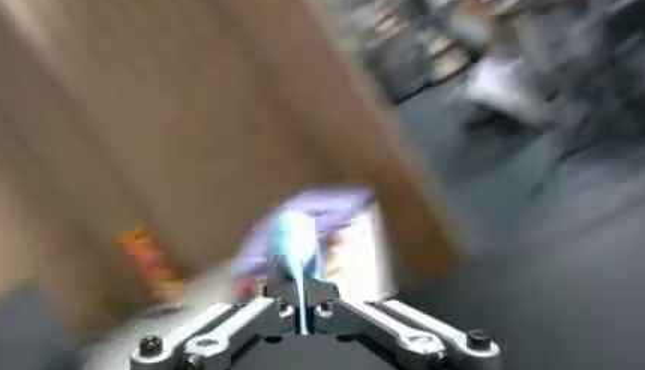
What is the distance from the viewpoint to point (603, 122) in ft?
8.308

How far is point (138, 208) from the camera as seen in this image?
1.359 meters

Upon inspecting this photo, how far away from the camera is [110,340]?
47.96 inches

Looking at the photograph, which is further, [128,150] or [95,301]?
[95,301]

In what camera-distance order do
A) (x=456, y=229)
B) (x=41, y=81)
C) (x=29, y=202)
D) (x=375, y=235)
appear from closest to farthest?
(x=375, y=235), (x=456, y=229), (x=41, y=81), (x=29, y=202)

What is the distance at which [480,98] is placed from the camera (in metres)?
3.104

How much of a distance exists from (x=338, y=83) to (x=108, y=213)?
35.39 inches

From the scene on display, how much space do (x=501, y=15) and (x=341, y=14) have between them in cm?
456.3

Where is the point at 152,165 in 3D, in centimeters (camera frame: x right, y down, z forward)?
(-47.8, -5.4, 134.8)

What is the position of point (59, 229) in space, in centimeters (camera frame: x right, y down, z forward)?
(-89.6, 15.3, 160.7)

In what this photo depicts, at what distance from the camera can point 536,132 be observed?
3.025 metres

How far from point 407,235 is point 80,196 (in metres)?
1.066

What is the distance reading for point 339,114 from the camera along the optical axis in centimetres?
114.3

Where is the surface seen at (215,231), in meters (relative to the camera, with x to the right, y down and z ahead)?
(-0.314, 0.135, 1.419)

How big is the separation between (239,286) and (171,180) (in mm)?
594

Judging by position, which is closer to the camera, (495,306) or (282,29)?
(495,306)

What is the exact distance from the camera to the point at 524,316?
1.593ft

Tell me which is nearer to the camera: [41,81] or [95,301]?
[41,81]

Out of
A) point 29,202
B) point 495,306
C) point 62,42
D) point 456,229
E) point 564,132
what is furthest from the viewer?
point 564,132

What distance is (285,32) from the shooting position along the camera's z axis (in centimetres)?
109.7

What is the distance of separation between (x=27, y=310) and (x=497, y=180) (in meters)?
2.338

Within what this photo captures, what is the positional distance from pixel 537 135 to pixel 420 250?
6.843ft

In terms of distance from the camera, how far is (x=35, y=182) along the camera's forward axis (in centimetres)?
159.4
